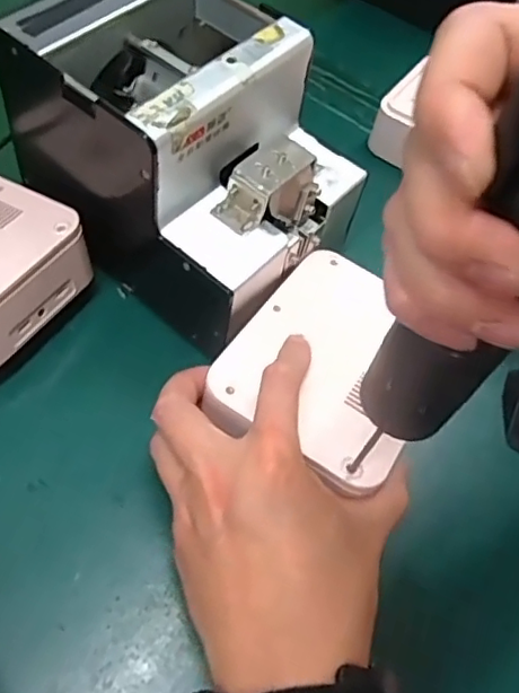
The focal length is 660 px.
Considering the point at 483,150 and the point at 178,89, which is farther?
the point at 178,89

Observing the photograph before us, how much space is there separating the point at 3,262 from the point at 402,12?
0.464 m

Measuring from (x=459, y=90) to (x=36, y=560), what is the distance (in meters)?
0.292

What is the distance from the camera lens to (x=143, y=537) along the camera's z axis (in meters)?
0.348

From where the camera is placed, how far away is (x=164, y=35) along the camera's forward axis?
15.14 inches

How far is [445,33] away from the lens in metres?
0.155

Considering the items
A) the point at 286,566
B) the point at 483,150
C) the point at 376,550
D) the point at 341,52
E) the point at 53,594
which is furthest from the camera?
the point at 341,52

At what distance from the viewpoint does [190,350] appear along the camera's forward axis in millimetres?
398

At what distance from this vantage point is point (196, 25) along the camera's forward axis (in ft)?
1.262

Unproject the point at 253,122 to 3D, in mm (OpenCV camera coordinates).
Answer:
(-3, -131, 374)

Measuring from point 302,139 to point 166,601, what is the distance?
26.8 cm

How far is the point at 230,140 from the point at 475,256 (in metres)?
0.237

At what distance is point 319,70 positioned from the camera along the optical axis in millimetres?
556

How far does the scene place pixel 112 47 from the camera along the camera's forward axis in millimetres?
353

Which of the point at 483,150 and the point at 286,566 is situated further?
the point at 286,566

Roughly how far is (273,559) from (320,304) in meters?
0.165

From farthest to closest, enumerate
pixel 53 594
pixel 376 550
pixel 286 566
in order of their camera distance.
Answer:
pixel 53 594
pixel 376 550
pixel 286 566

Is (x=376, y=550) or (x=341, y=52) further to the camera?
(x=341, y=52)

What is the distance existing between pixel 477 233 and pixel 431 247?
12 millimetres

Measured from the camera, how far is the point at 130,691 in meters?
0.316

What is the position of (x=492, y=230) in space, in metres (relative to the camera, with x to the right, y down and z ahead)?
(0.057, -0.029, 0.163)

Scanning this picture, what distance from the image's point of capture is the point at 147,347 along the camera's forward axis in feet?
1.304

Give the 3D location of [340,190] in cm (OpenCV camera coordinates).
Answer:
(4.7, -9.1, 37.8)
